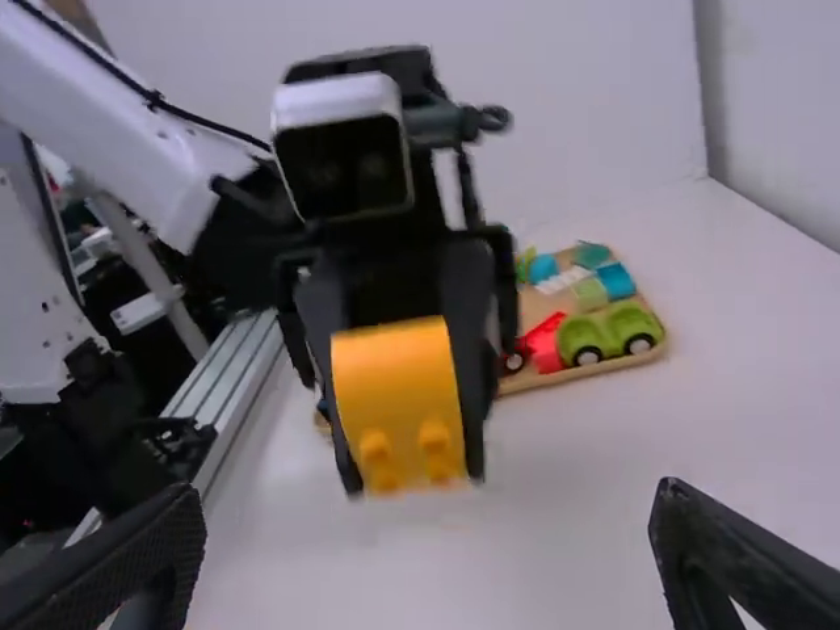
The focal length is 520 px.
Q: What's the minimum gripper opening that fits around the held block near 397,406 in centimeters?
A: ~3.2 cm.
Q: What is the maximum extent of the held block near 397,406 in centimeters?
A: ~4.6 cm.
